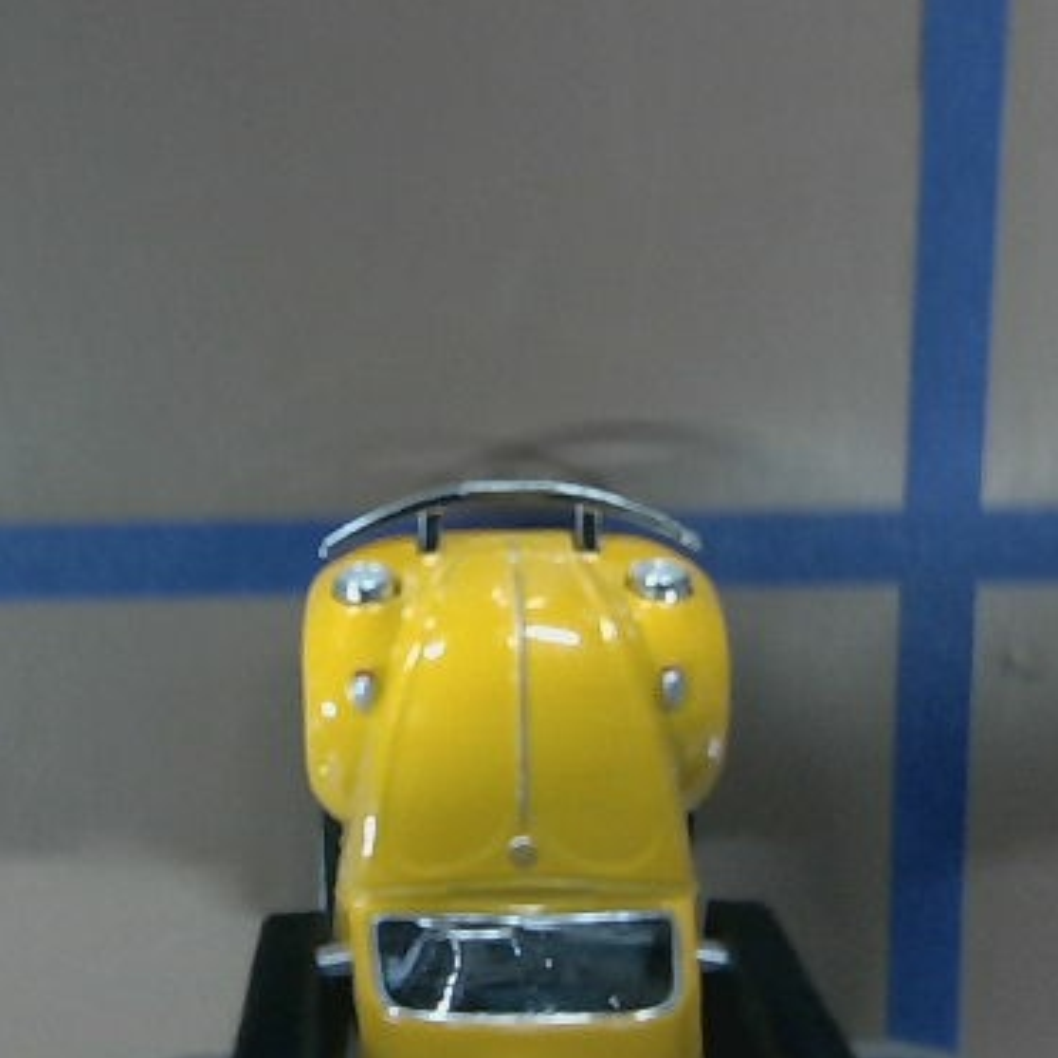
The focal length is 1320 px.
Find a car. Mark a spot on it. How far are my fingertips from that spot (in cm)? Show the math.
Where the fingertips would meet: at (510, 995), depth ≈ 16.0 cm
Car: at (519, 681), depth ≈ 14.7 cm
Ahead = object depth - fingertip depth = 14.7 - 16.0 = -1.3 cm
Right of the fingertips ≈ 0.0 cm
Down from the fingertips ≈ -4.0 cm
Total distance = √(ahead² + right² + down²) = √((-1.3)² + 0.0² + (-4.0)²) = 4.2 cm
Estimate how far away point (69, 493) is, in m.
0.172
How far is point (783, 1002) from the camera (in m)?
0.132
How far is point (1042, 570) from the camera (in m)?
0.175
